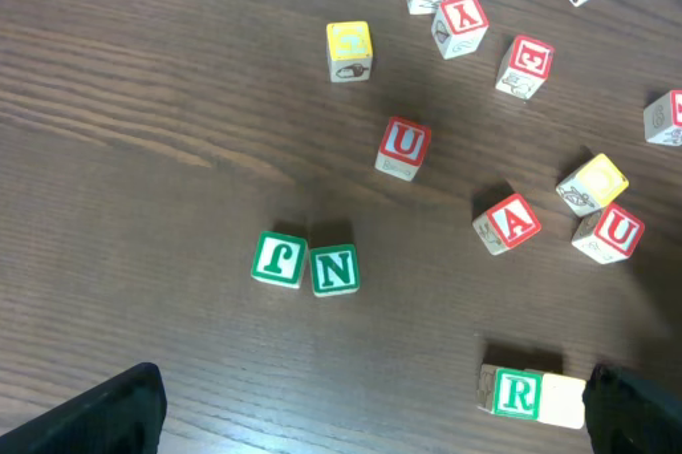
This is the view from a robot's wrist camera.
If a detector's box slid from the green-edged cube at (510, 388) onto the green-faced cube at (280, 251) by mistake, did it slide left or right?
A. left
B. right
Answer: A.
If I exchange the positions of the green-edged cube at (510, 388) and the yellow-topped cube at (348, 44), which way does the green-edged cube at (510, 388) travel in this photo, right or left?
A. left
B. right
Answer: A.
If the items were numbered upward starting from the bottom of the picture, which of the green-edged cube at (510, 388) or the yellow-topped cube at (348, 44) gets the smaller number?
A. the yellow-topped cube
B. the green-edged cube
Answer: B.
